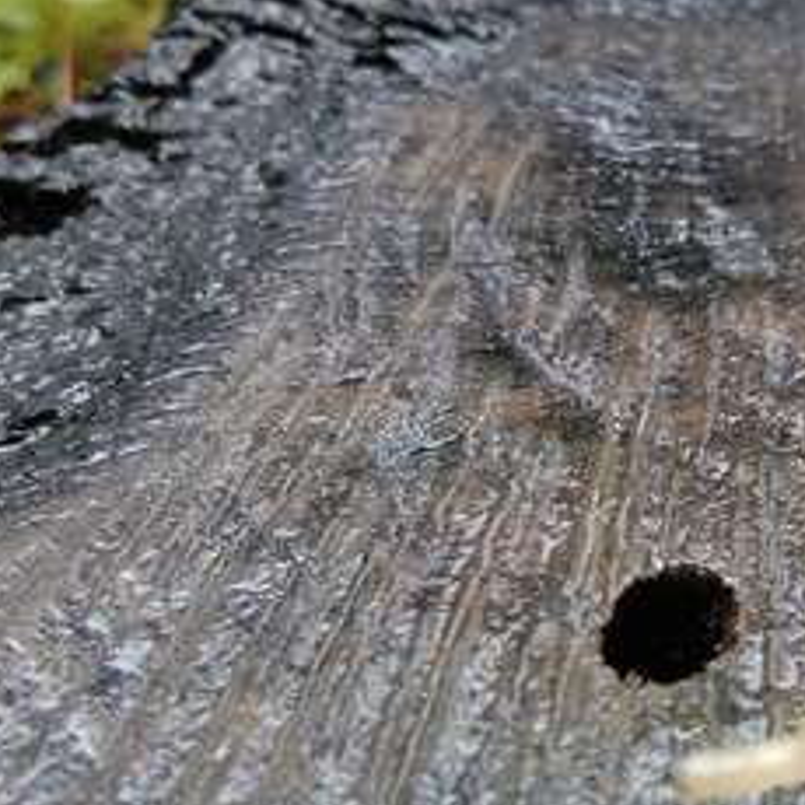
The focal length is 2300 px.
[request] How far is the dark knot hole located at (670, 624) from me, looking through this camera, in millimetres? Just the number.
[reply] 170
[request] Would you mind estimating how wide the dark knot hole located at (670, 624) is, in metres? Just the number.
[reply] 0.011
